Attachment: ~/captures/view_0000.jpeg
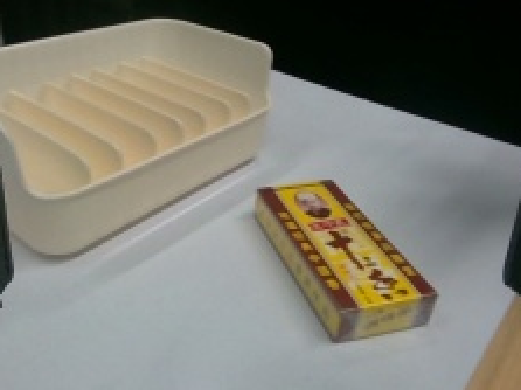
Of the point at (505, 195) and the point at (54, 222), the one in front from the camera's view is the point at (54, 222).
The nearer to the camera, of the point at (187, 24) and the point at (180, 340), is the point at (180, 340).
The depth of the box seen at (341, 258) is 298 mm.
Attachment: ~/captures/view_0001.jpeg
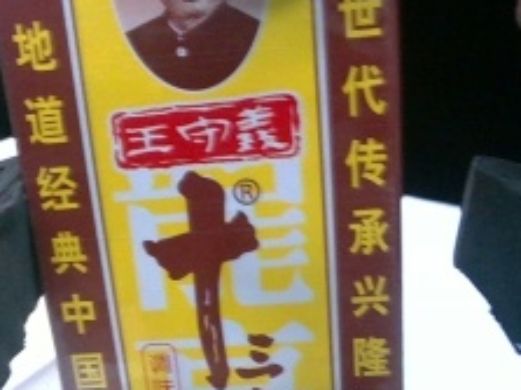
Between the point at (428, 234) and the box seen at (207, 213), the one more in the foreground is the box seen at (207, 213).
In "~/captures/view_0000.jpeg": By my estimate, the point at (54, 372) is 237 mm from the camera.
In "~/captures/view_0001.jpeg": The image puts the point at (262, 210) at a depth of 80 mm.
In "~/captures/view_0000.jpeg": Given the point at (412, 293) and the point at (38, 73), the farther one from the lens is the point at (38, 73).
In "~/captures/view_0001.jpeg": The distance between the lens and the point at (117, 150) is 77 mm.
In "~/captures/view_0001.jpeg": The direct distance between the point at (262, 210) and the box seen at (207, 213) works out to 9 mm.
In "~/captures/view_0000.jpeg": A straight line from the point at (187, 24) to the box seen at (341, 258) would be 264 mm long.
